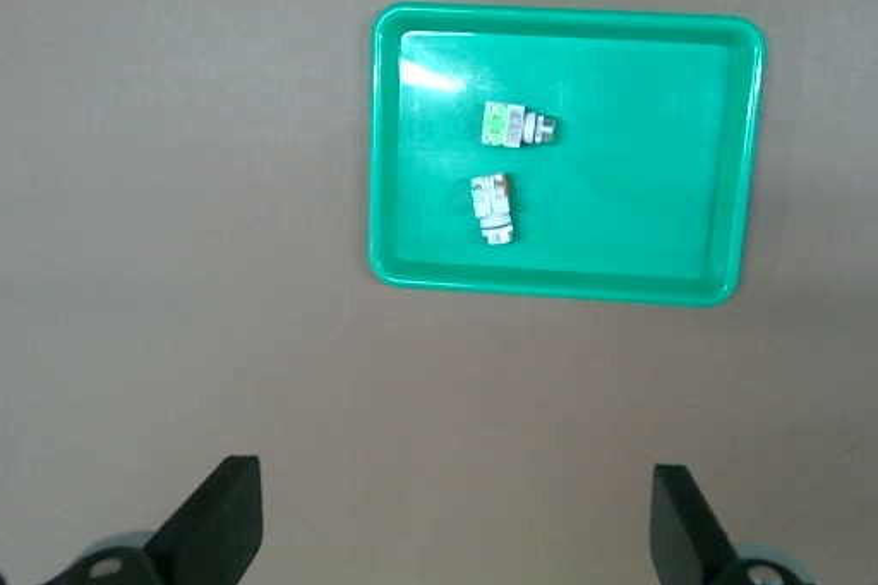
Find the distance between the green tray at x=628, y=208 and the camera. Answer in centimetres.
61.6 cm from the camera.
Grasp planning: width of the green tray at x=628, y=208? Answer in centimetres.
That'd be about 33.7 cm.
